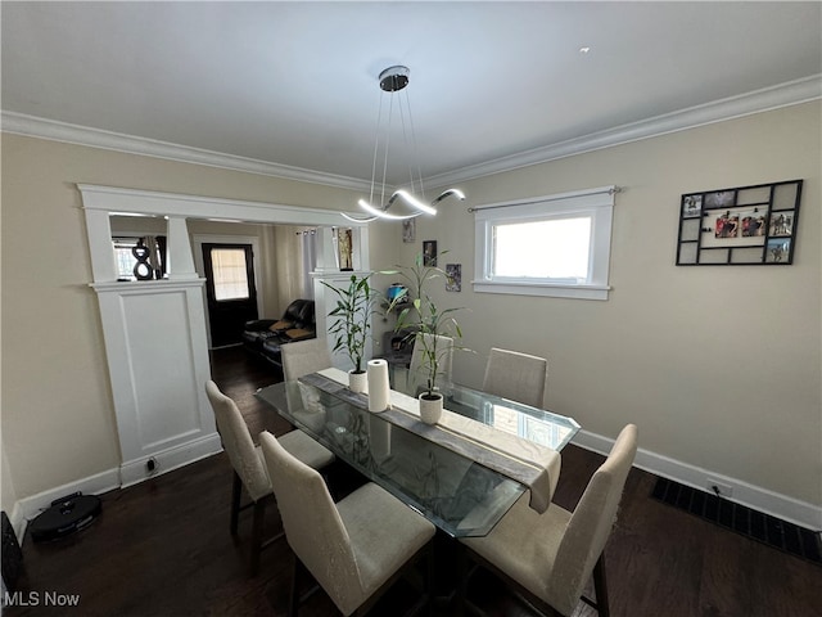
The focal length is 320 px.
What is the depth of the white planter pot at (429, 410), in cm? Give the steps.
Edge pixels: (430, 392), (430, 424)
Physical size ≈ 17.2 cm
Apparent size = 424 - 392 = 32 px
Distance from the camera = focal length · physical size / apparent size = 320 · 17.2 / 32 = 172.0 cm
